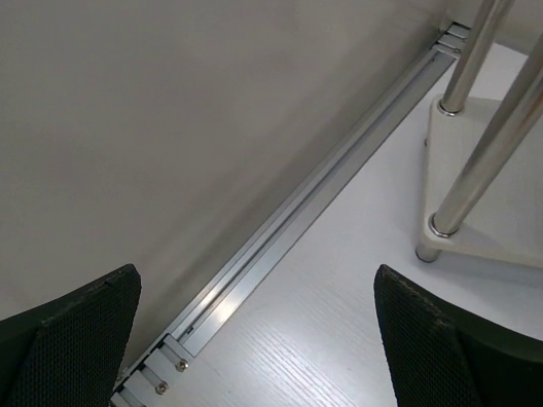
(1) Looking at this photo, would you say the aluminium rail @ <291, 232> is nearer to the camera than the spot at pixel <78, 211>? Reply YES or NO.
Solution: NO
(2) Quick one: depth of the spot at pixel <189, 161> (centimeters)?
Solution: 33.9 centimeters
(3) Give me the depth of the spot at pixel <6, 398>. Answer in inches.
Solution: 2.9 inches
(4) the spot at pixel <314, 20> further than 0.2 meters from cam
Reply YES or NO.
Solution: YES
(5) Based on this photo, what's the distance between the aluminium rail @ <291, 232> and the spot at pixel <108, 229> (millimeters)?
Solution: 231 millimeters
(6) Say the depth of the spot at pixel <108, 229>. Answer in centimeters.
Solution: 30.5 centimeters
